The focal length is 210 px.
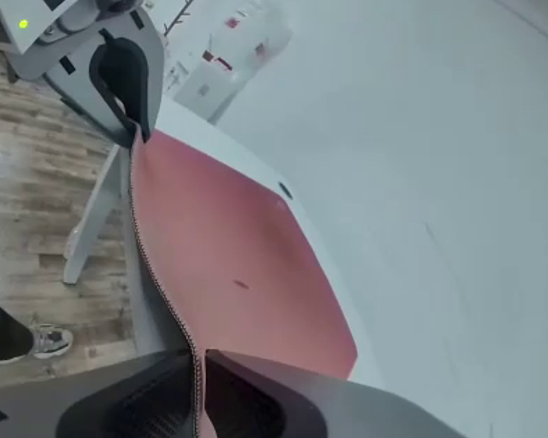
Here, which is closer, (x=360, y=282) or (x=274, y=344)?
(x=274, y=344)

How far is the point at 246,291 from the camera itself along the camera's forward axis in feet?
0.612

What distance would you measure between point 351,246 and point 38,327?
3.669ft

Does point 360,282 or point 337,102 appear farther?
point 337,102

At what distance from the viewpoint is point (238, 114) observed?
3.587 ft

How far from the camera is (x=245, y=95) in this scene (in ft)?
3.598

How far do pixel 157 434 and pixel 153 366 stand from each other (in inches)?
1.34

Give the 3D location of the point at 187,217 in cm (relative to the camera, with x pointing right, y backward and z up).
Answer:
(-7.6, -17.6, 0.2)

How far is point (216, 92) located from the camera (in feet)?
3.485

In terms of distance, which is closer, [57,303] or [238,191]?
[238,191]

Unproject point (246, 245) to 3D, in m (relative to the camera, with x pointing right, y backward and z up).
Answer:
(-0.030, -0.236, -0.030)

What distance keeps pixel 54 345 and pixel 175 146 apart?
2.506 feet

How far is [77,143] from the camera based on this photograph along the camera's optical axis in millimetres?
883

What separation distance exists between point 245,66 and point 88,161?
1.060 m

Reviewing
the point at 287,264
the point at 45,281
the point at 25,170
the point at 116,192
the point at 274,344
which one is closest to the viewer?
the point at 274,344

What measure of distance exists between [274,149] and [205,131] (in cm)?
58.0

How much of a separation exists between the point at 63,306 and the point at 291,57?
59.97 inches

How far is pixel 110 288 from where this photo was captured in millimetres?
672

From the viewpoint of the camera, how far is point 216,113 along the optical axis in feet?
3.808

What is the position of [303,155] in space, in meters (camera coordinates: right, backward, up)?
(0.127, -0.881, 0.259)

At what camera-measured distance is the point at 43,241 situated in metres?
0.504

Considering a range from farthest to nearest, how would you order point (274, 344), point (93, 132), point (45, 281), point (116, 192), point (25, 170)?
point (93, 132) → point (25, 170) → point (45, 281) → point (116, 192) → point (274, 344)

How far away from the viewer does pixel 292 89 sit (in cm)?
95.8
